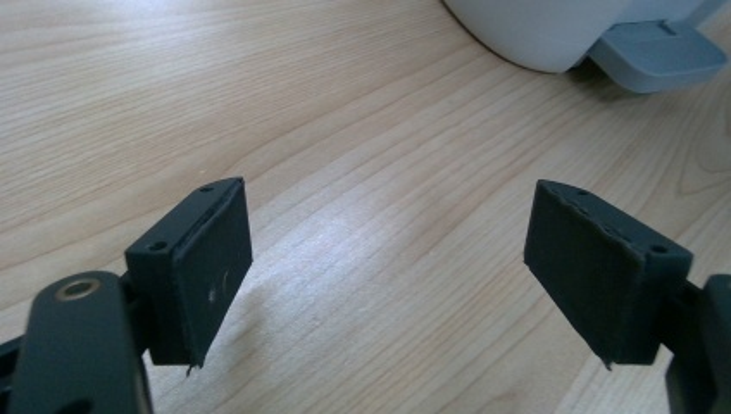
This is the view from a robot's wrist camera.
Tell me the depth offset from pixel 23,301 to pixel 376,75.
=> 7.4 centimetres
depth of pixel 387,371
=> 11.8 centimetres
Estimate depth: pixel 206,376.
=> 10.9 centimetres
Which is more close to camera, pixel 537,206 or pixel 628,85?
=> pixel 537,206
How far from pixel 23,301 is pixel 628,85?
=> 25.5 centimetres
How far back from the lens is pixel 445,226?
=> 14.8 centimetres
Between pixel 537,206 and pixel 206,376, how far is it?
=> 10.6 centimetres
